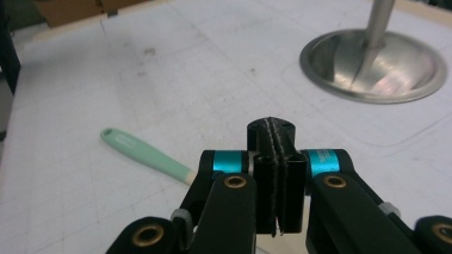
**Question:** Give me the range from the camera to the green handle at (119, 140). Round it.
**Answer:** 23 centimeters

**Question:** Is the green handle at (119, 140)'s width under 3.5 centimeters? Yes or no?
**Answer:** Yes

